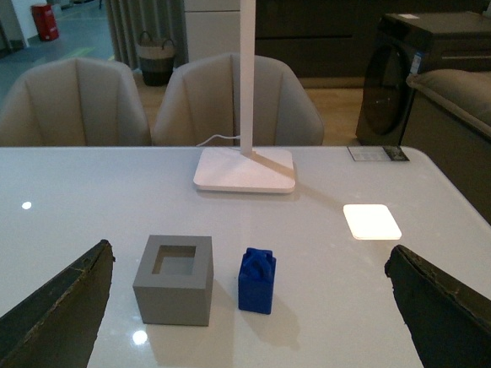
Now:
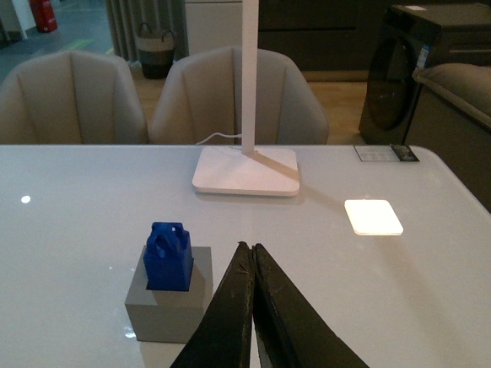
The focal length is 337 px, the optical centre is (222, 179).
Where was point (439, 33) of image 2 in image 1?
[431, 40]
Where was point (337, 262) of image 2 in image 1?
[331, 253]
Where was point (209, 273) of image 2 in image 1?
[210, 259]
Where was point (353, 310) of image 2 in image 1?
[344, 295]
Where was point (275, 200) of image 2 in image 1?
[272, 197]
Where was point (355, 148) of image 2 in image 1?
[349, 148]
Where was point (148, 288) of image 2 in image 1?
[153, 272]
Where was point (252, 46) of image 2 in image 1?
[250, 52]
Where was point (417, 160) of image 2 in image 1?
[407, 160]
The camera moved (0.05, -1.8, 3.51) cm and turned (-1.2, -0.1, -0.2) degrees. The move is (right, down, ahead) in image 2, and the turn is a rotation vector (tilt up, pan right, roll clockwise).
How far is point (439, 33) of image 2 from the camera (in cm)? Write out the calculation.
In image 1: (431, 40)
Lens distortion: small
With the camera's turn undone = (431, 40) rotated by (1.2, 0.1, 0.2) degrees = (434, 32)
Disparity in x = 434 - 439 = -5 px, too small to triangulate
Estimated depth: about 146.0 cm
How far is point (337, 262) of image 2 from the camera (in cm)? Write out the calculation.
In image 1: (331, 253)
Lens distortion: small
With the camera's turn undone = (331, 253) rotated by (1.2, 0.1, 0.2) degrees = (331, 246)
Disparity in y = 246 - 262 = -16 px
Pixels from centre = 246 - 179 = 67 px
Depth = (focal length * move down - pixels from centre * move ahead) / disparity = (337 * (-1.8) - 67 * 3.51) / (-16) = (-606.6 - 235.17) / (-16) = -841.77 / (-16) = 52.6 cm
